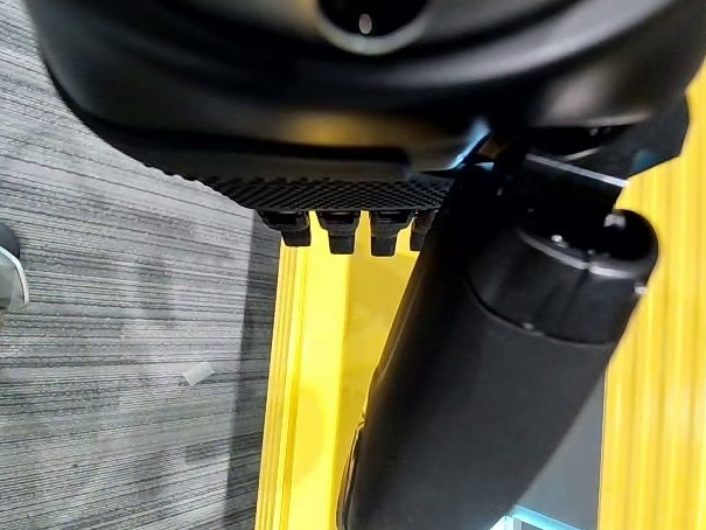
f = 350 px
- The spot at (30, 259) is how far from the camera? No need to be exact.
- The depth of the spot at (30, 259) is 18 inches.
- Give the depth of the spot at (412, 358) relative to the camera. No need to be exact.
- The distance between the lens and the spot at (412, 358) is 3 inches.
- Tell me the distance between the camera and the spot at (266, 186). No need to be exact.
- Along the camera's viewing axis, the spot at (266, 186) is 3 inches out.
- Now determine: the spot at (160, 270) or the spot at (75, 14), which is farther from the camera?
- Of the spot at (160, 270) and the spot at (75, 14), the more remote from the camera is the spot at (160, 270).
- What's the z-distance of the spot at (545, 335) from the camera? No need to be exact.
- The estimated depth of the spot at (545, 335) from the camera is 2 inches.
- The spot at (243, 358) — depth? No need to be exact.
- The distance from the camera to the spot at (243, 358) is 25 inches.
